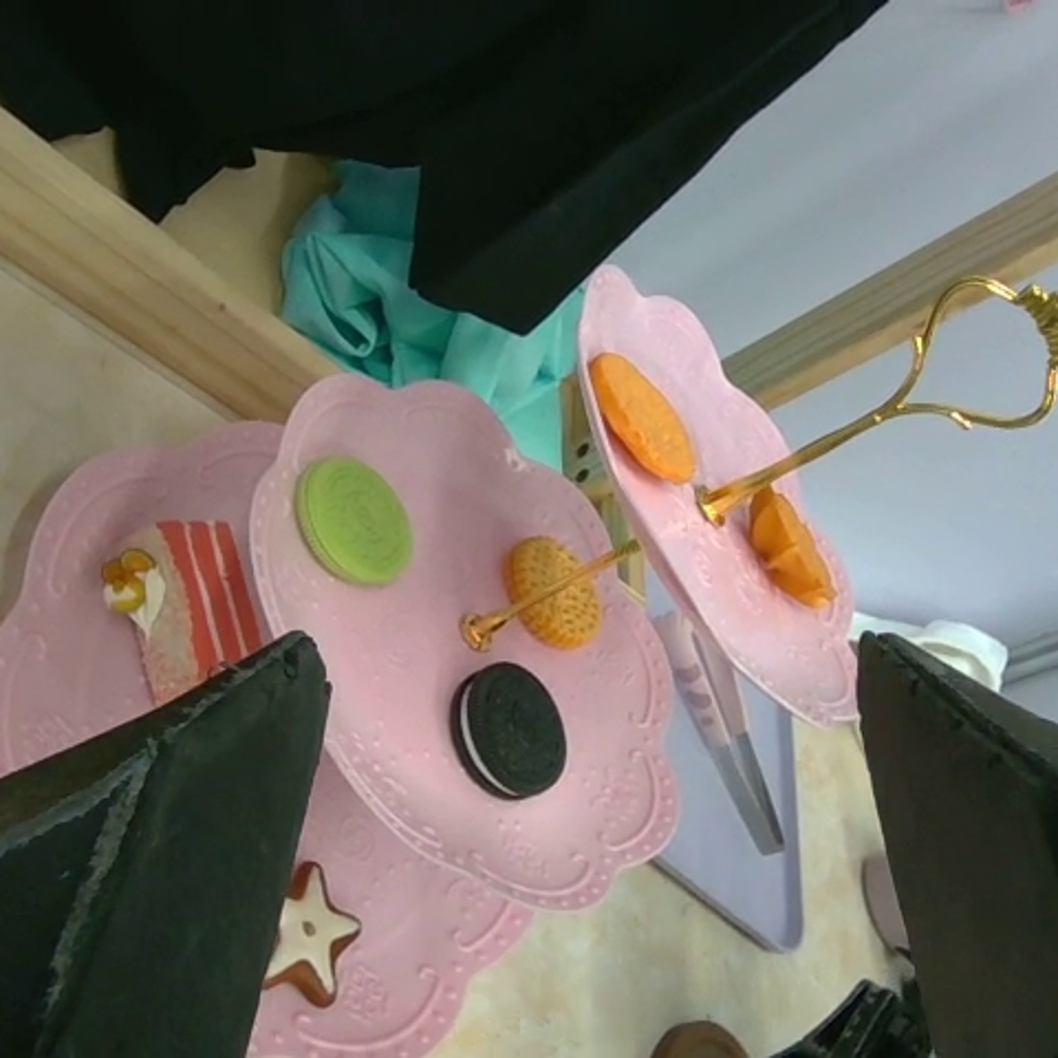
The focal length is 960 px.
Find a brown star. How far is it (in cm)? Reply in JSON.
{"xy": [307, 933], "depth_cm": 34.2}
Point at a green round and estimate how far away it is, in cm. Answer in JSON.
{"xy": [355, 521], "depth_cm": 31.0}
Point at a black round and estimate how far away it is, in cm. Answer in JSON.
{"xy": [512, 730], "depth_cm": 31.7}
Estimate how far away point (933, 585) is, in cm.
94.0
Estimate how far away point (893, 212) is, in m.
0.655
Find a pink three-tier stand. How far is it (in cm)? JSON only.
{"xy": [631, 772], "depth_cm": 36.8}
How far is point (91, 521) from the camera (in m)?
0.339
